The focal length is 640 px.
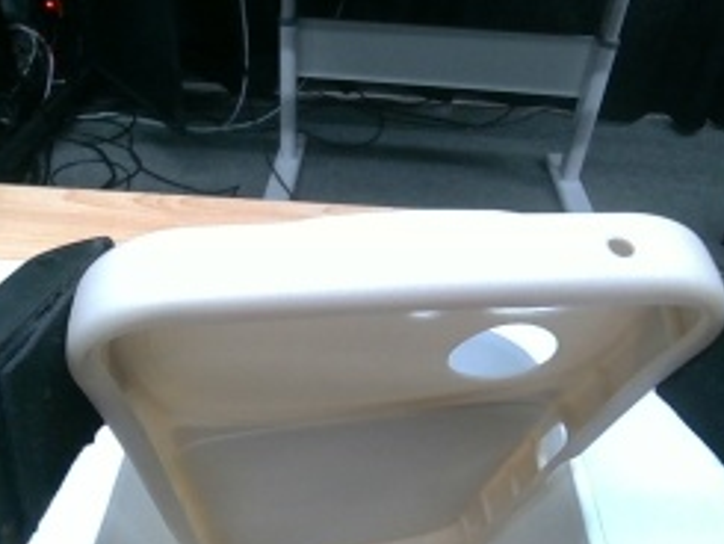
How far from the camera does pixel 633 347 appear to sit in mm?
90

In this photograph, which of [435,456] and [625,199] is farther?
[625,199]

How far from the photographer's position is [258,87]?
174.6cm

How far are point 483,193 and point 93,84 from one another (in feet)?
3.916

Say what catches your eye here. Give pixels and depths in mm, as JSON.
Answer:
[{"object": "pale phone case", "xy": [373, 344], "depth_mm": 86}]

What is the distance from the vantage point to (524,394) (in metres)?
0.107

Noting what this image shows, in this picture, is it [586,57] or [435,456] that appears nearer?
[435,456]

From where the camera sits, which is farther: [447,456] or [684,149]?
[684,149]

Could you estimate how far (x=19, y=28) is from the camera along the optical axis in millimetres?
1653

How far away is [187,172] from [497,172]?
0.852m

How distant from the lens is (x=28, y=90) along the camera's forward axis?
1.696 meters

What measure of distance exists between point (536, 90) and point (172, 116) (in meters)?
0.948

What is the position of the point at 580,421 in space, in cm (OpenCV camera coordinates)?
(3.5, 2.4, 10.7)

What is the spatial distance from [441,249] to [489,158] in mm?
1857

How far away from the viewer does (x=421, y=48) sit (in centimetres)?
161.1

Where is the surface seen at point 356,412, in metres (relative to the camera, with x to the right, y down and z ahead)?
(-0.001, 0.021, 0.099)

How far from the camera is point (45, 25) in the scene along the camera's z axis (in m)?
1.749

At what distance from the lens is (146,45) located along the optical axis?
157.3 centimetres
